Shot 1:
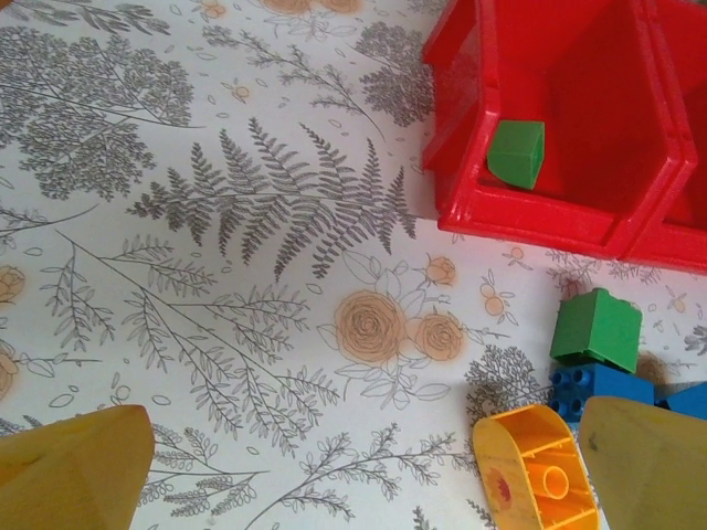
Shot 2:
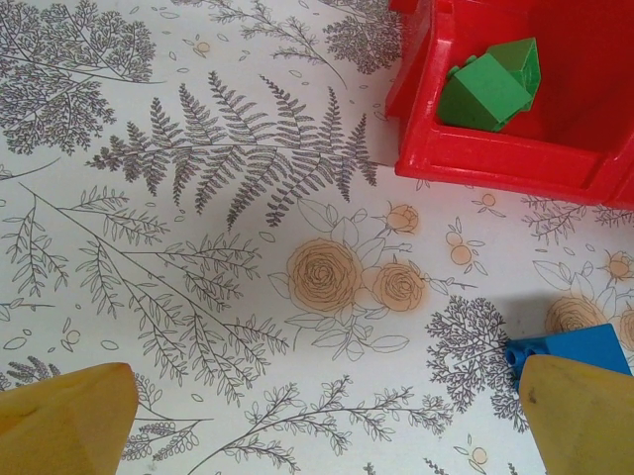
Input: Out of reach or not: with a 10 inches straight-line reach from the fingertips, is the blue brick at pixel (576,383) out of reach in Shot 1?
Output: no
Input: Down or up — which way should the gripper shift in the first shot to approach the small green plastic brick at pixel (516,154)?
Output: up
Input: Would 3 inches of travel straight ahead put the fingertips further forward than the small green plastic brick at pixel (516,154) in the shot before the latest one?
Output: no
